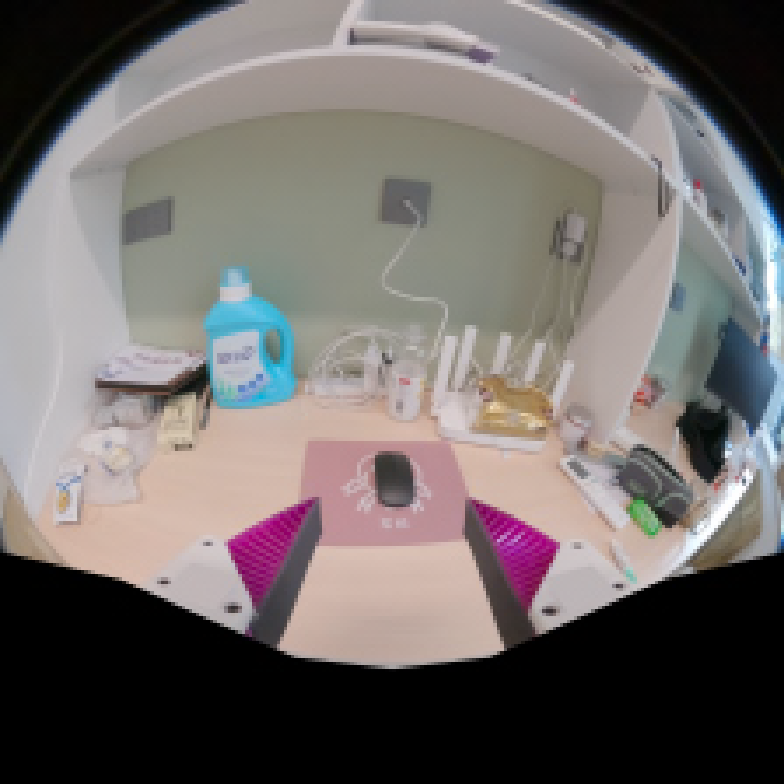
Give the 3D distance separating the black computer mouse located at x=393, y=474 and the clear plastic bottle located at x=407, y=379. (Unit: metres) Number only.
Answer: 0.17
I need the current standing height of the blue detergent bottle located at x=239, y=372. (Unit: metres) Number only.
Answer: 0.26
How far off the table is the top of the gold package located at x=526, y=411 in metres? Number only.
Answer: 0.11
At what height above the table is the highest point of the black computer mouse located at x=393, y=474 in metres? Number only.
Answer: 0.02
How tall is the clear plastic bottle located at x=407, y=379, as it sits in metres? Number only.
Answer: 0.18
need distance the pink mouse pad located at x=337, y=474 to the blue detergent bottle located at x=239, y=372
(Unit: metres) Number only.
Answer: 0.27
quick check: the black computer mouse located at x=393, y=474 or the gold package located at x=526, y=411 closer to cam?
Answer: black computer mouse
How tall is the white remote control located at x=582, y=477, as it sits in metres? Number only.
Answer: 0.02
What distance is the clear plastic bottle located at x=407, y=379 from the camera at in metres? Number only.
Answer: 0.55
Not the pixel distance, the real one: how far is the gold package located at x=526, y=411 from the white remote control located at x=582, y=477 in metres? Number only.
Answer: 0.17
